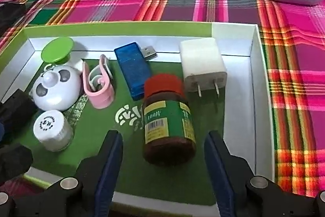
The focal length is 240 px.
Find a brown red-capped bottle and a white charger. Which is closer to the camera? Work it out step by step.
Brown red-capped bottle: at (168, 117), depth ≈ 13.5 cm
White charger: at (200, 65), depth ≈ 17.6 cm
Comparison: 13.5 < 17.6
Closer to the camera: brown red-capped bottle
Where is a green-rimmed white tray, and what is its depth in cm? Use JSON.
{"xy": [261, 110], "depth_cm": 14.6}
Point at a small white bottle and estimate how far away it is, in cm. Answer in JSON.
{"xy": [50, 128], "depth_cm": 15.3}
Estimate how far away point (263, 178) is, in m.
0.08
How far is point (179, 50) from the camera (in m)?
0.19
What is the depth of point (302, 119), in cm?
15.5
